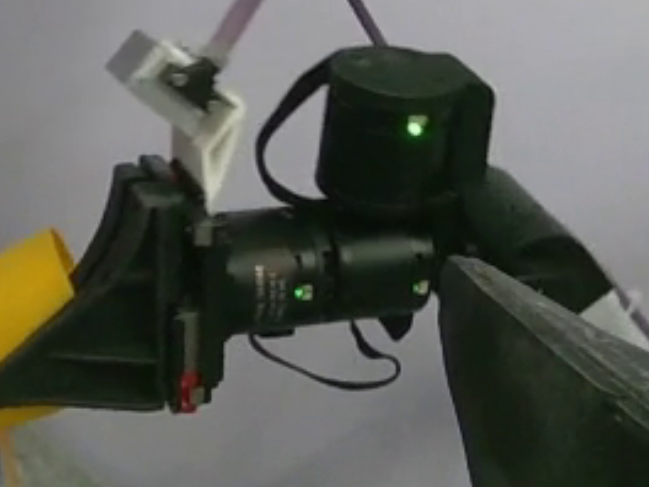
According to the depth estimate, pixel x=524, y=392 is 125 mm from the camera.
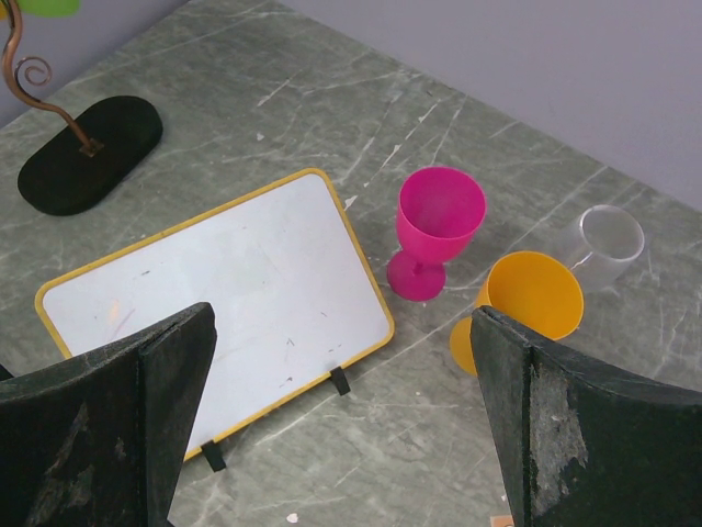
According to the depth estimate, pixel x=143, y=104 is 642 mm from the camera.
